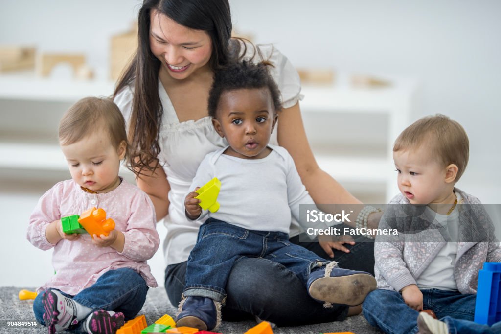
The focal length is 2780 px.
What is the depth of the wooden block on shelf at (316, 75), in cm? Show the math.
Endpoints: (298, 74), (335, 76)
True size ≈ 9.3 cm
Apparent size = √((335 - 298)² + (76 - 74)²) = 37 px
Distance from the camera = focal length · true size / apparent size = 2780 · 9.3 / 37 = 698.8 cm
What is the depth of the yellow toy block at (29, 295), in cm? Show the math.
Endpoints: (18, 295), (37, 295)
True size ≈ 3.5 cm
Apparent size = 37 - 18 = 19 px
Distance from the camera = focal length · true size / apparent size = 2780 · 3.5 / 19 = 512.1 cm
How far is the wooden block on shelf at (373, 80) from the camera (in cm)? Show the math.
Endpoints: (350, 80), (391, 83)
True size ≈ 10.0 cm
Apparent size = √((391 - 350)² + (83 - 80)²) = 41 px
Distance from the camera = focal length · true size / apparent size = 2780 · 10.0 / 41 = 678.0 cm
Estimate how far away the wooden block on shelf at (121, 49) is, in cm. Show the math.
Endpoints: (135, 23), (114, 81)
True size ≈ 15.4 cm
Apparent size = √((135 - 114)² + (81 - 23)²) = 62 px
Distance from the camera = focal length · true size / apparent size = 2780 · 15.4 / 62 = 690.5 cm
